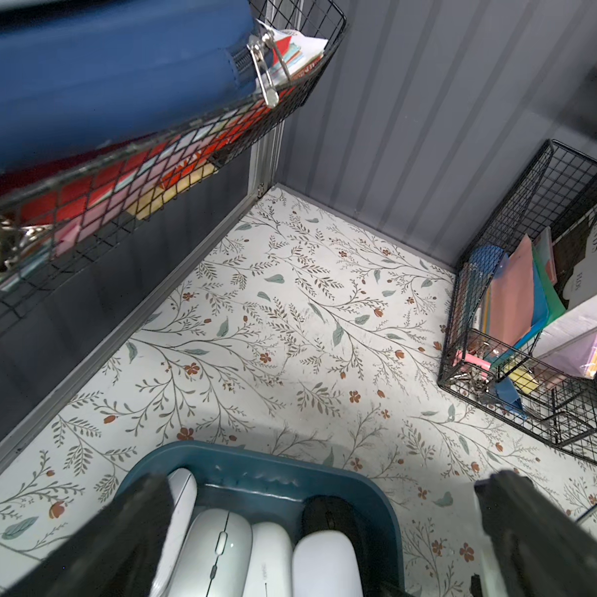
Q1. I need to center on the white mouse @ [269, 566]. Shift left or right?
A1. left

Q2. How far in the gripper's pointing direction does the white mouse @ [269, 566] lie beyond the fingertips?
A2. 99 mm

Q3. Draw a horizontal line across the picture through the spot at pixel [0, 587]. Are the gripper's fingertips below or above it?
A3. above

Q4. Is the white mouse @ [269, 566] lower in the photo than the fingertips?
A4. yes

